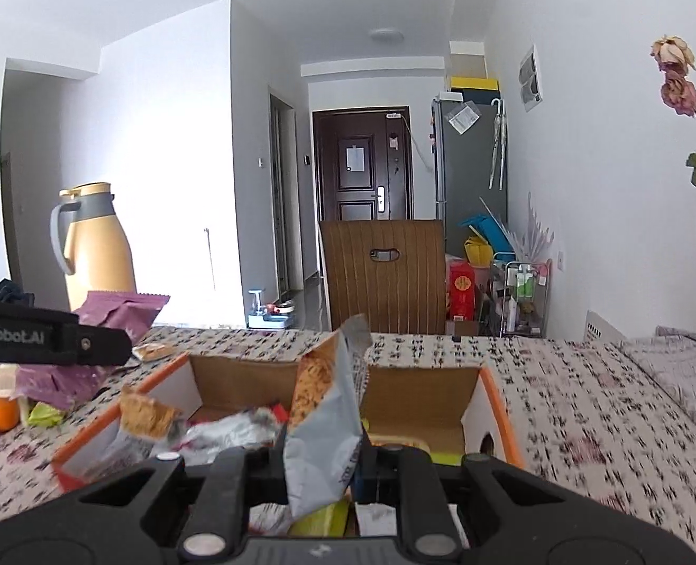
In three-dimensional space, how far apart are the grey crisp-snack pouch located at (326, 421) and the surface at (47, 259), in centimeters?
427.1
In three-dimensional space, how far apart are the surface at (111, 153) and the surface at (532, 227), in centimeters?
325.2
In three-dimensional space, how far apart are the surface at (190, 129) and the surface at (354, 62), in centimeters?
244.6
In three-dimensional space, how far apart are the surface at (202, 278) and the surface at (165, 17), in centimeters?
229.6
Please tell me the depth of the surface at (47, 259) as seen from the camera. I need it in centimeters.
312.4
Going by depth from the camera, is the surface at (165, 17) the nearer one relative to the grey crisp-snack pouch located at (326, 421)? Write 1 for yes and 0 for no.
0
